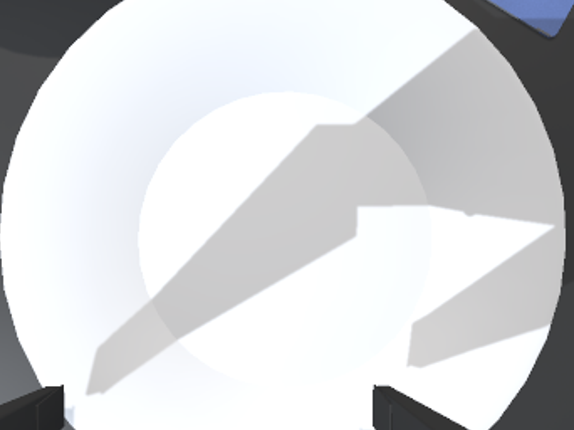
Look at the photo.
| the plate at (279, 229) lateral offset from jaws (cm) | right: 2.1 |
| fingers to the plate at (279, 229) forward along the gripper's axis (cm) | 2.3 |
| Camera frame vertical offset sign from the gripper axis for the plate at (279, 229) | up |
